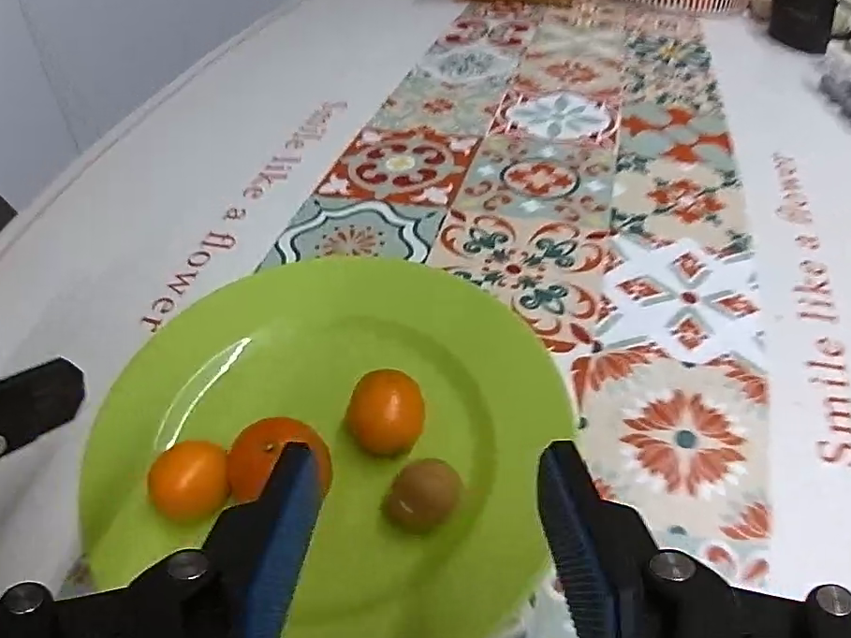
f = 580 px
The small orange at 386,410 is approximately three centimetres in width.
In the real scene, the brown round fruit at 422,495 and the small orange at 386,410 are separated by four centimetres, point to point.
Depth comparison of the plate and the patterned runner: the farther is the patterned runner.
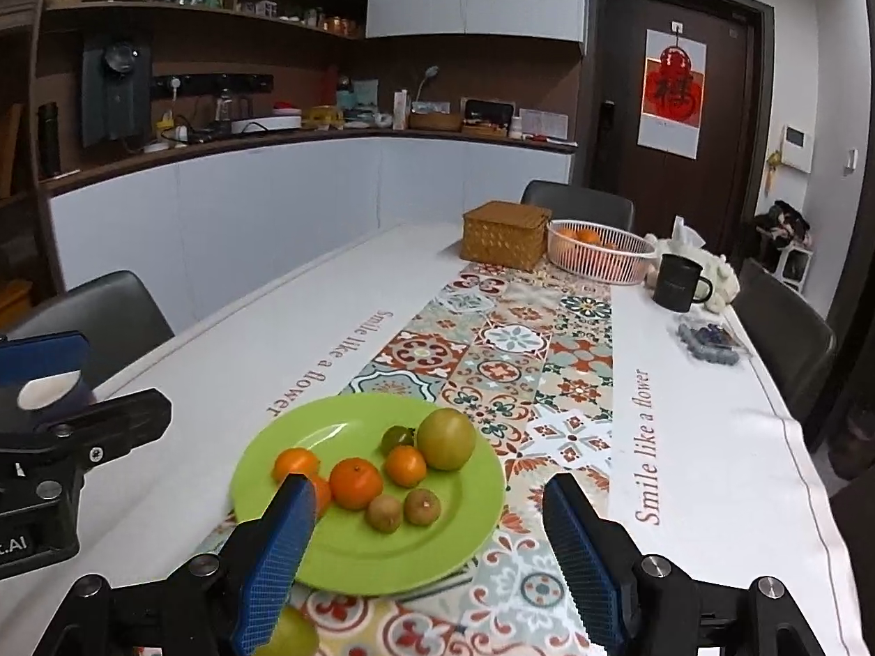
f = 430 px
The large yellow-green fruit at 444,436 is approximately five centimetres in width.
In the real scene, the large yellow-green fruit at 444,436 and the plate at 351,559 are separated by twelve centimetres, point to point.
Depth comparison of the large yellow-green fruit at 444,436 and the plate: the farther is the large yellow-green fruit.
